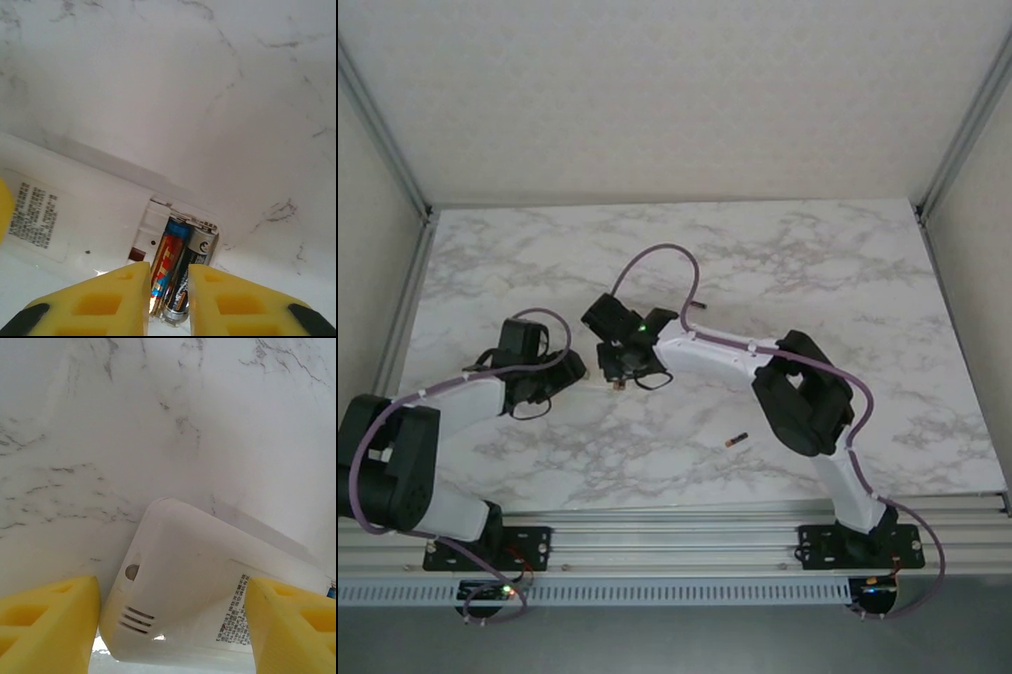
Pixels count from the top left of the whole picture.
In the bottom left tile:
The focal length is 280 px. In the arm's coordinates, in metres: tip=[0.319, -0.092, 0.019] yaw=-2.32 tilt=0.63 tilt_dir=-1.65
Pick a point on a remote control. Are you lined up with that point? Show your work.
Remote control: pixel (185, 597)
Going straight down, the gripper lands at: (173, 590)
Gap right in the picture ~ 0.000 m
Gap up in the picture ~ 0.000 m
Picture right, in the arm's axes = (cos(yaw), sin(yaw)) = (cos(-2.32), sin(-2.32)) = (-0.681, -0.732)
Picture up, in the arm's axes = (-sin(yaw), cos(yaw)) = (0.732, -0.681)
Move = gap right * picture right + gap up * picture up = 0.000 * (-0.681, -0.732) + 0.000 * (0.732, -0.681) = (0.000, 0.000) m
Goal = tip + move = (0.319, -0.092) + (0.000, 0.000) = (0.319, -0.092) m
Length of the move = sqrt(0.000**2 + 0.000**2) = 0.000 m
Lined up (within 0.02 m)? 0.000 < 0.02, so yes
